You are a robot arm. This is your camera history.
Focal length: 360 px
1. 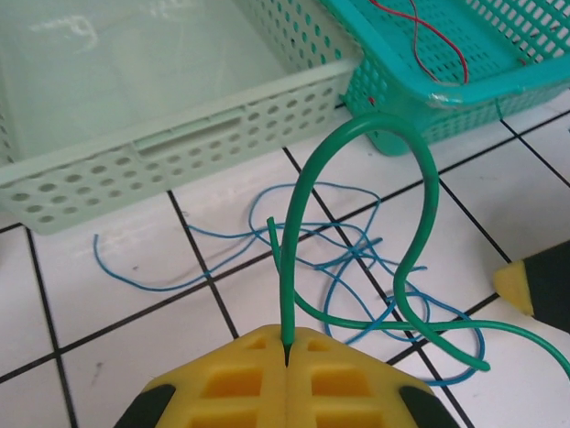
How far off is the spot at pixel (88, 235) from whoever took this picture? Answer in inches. about 10.0 inches
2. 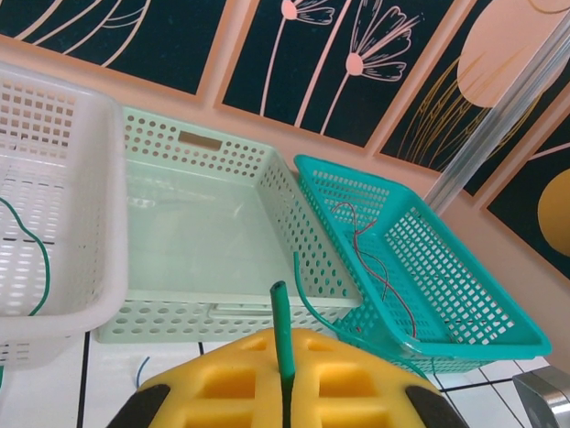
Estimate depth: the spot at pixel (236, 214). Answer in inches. about 21.6 inches
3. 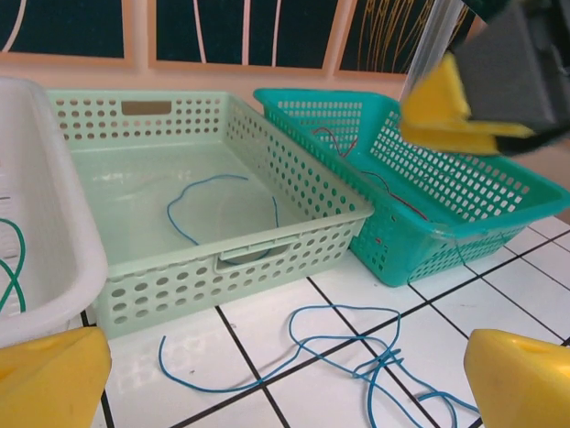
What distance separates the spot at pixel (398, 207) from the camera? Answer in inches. about 12.0 inches
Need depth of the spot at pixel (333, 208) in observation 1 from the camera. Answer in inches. about 10.9 inches
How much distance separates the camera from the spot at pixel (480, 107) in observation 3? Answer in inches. about 6.8 inches
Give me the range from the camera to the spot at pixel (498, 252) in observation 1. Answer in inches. about 10.6 inches
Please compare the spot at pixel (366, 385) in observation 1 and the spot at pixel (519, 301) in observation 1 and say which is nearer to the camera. the spot at pixel (366, 385) in observation 1
